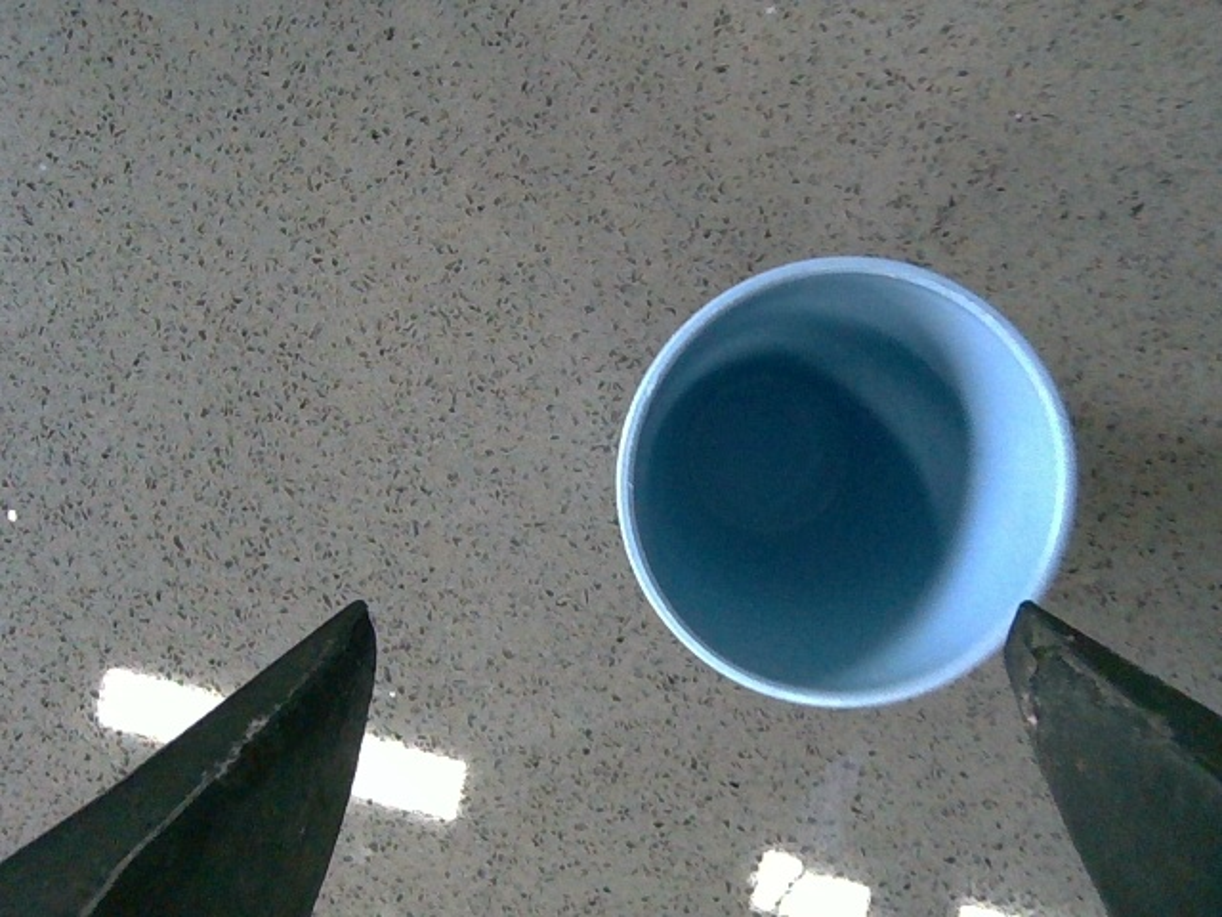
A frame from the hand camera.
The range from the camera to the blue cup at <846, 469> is 22.8 cm.
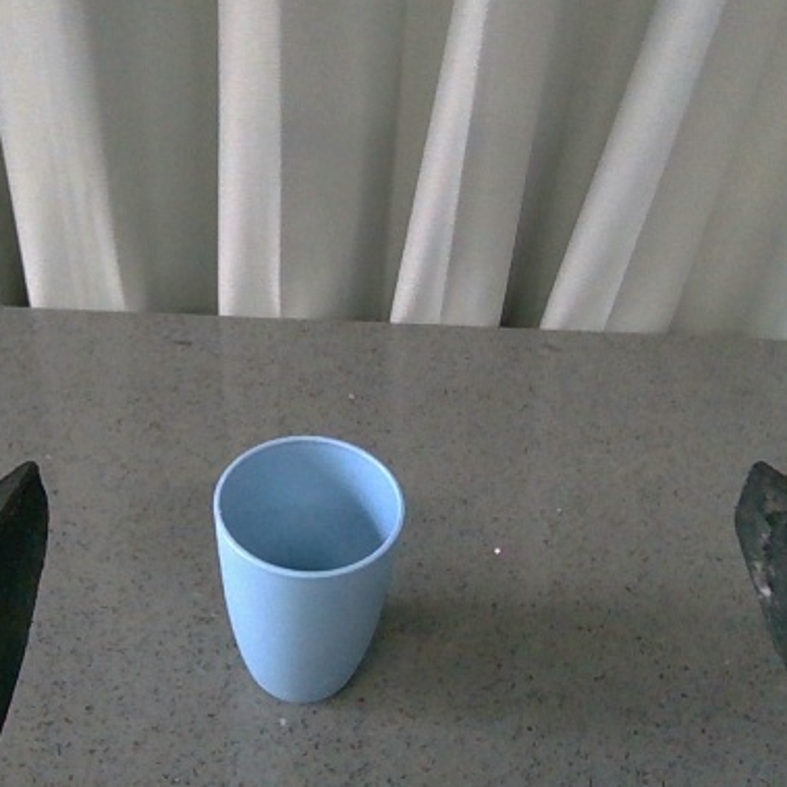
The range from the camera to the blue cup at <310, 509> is 38.5 cm.
